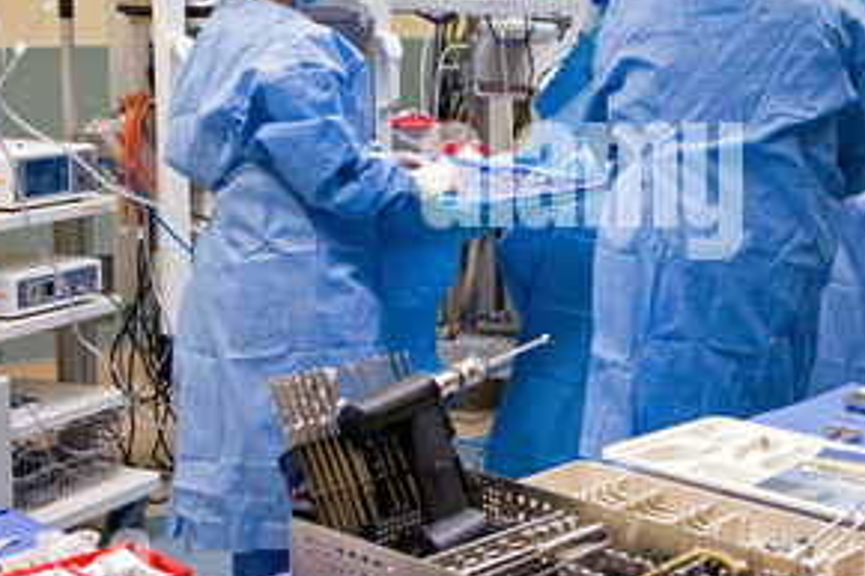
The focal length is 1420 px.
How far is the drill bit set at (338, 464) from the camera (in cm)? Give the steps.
Endpoints: (353, 363), (353, 533)
True span ≈ 16.5 cm
Span in the image = 533 - 363 = 170 px
Depth = focal length × true span / span in the image = 1420 × 16.5 / 170 = 137.8 cm
